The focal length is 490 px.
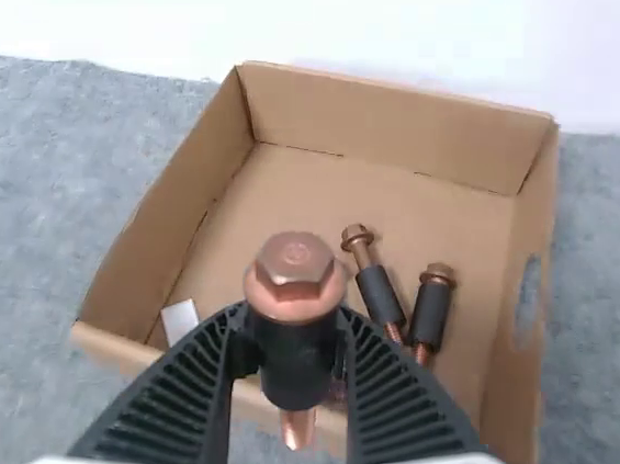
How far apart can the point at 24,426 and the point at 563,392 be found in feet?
0.905

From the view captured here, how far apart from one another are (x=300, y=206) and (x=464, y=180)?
4.29 inches

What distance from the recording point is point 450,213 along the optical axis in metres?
0.316

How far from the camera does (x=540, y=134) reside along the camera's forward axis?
0.900ft

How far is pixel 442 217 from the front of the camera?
1.032 feet

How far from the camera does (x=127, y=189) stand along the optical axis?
13.46 inches

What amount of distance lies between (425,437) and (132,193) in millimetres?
296

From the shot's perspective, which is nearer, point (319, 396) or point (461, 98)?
point (319, 396)

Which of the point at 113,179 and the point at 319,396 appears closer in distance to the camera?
the point at 319,396

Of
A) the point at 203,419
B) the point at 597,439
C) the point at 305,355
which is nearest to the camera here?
the point at 203,419

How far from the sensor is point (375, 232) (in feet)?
1.019

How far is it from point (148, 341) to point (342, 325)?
0.608ft

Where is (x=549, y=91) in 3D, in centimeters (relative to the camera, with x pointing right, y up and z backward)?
(16.2, 9.5, -33.4)

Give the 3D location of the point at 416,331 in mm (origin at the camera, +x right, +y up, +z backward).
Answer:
(56, -52, -257)

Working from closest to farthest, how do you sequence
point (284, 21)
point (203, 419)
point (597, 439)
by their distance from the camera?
point (203, 419), point (597, 439), point (284, 21)

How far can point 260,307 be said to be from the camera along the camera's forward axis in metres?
0.108

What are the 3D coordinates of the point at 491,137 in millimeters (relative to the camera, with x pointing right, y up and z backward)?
(106, 55, -287)

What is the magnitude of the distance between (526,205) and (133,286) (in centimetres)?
22.3

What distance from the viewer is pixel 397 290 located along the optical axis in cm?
28.7

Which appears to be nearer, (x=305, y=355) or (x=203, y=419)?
(x=203, y=419)

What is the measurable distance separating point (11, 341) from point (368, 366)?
0.830 ft

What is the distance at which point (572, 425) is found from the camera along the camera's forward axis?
9.51 inches

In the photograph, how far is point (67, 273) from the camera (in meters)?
0.306
